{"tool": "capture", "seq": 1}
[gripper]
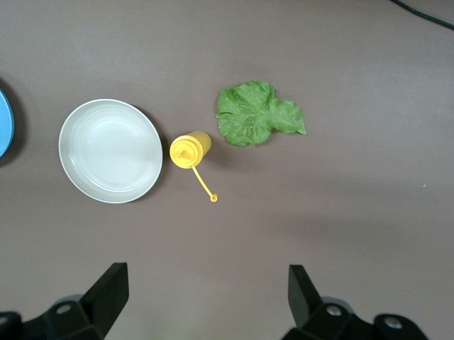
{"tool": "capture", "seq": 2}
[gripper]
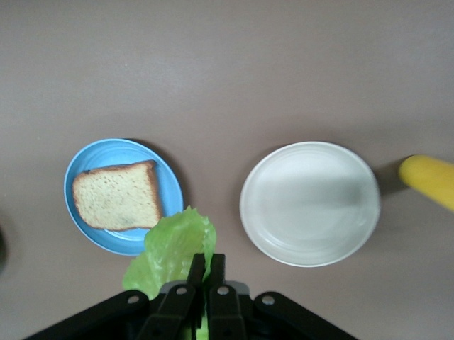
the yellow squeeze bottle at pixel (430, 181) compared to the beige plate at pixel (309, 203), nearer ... the yellow squeeze bottle
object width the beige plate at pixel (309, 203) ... 202 mm
